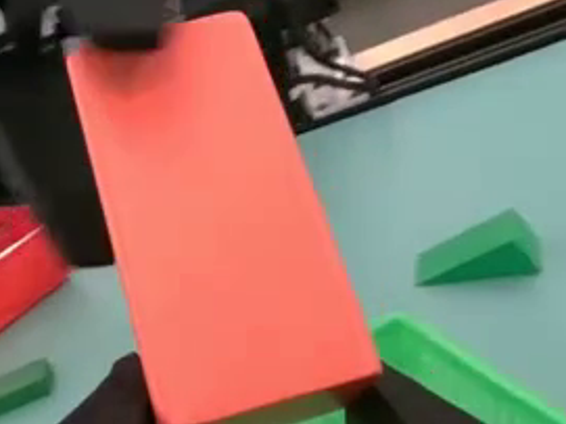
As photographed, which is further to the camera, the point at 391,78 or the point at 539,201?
the point at 391,78

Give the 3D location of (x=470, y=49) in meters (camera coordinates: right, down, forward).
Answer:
(0.155, -0.136, 0.612)

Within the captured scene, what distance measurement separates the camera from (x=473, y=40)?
2.015ft

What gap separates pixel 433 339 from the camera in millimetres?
266

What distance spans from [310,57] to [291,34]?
27mm

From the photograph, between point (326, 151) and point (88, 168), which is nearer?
point (88, 168)

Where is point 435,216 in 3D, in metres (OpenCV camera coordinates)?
(0.091, 0.004, 0.435)

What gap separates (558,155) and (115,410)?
0.416 metres

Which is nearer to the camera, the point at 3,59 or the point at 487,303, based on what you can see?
the point at 3,59

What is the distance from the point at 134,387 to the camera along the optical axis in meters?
0.088

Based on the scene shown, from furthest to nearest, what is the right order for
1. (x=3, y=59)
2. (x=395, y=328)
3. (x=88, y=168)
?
1. (x=395, y=328)
2. (x=3, y=59)
3. (x=88, y=168)

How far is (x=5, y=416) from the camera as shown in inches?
15.96

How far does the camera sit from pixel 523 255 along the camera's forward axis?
361mm

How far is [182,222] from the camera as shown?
4.07 inches

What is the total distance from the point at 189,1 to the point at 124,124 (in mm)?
467

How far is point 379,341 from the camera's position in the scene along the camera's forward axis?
28.3 cm

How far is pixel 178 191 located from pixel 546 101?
0.451 m

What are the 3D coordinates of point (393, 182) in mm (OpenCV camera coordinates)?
(73, -19, 482)

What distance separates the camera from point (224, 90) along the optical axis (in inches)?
4.45

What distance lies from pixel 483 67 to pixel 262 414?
0.527 metres

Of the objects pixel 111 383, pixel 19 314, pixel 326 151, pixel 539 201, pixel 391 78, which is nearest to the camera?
pixel 111 383

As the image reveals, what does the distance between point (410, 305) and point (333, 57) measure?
35.9cm

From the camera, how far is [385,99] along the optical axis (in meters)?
0.584
